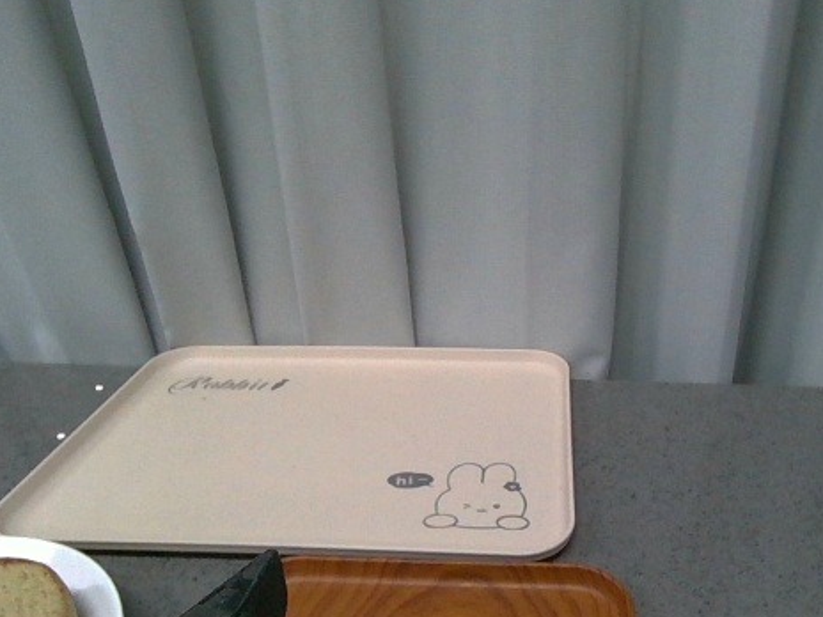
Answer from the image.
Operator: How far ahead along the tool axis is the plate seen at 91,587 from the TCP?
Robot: Approx. 20.1 cm.
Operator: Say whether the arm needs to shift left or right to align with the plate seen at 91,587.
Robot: Left.
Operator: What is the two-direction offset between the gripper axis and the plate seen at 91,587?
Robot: Left by 23.0 cm / down by 20.2 cm.
